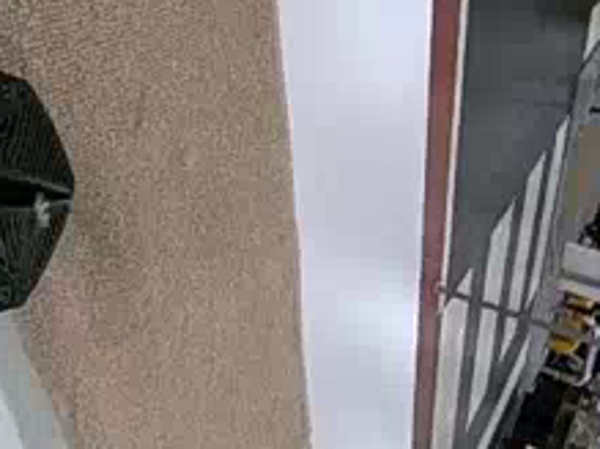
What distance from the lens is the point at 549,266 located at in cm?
750.1

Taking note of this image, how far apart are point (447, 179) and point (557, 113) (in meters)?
2.966

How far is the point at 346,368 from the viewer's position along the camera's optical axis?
51.3 centimetres

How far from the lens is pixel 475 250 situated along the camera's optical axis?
436.9 centimetres

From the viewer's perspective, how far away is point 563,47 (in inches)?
206.77

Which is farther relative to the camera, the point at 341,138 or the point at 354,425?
the point at 354,425

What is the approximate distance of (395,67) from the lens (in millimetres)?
437

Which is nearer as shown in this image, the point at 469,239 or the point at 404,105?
the point at 404,105

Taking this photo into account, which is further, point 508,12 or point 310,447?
point 508,12

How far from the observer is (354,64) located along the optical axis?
15.32 inches

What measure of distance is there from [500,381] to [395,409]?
6.753 metres

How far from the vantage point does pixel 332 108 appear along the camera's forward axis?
0.384 metres

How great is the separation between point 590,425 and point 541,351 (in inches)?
91.57

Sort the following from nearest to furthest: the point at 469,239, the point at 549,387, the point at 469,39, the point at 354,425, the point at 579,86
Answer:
the point at 354,425
the point at 469,39
the point at 469,239
the point at 579,86
the point at 549,387

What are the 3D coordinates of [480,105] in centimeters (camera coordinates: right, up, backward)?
(107.6, 71.7, -358.8)

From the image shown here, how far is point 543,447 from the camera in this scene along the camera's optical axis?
30.658 ft

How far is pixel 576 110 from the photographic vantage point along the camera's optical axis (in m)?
6.360

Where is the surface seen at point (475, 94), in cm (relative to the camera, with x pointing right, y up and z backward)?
(99.9, 75.0, -343.0)

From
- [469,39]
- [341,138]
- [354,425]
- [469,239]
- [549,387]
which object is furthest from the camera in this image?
[549,387]

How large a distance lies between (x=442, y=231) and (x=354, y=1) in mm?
3285

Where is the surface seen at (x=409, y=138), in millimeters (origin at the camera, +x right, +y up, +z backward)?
(89, 71, -491)

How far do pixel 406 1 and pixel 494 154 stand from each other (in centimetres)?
398.6
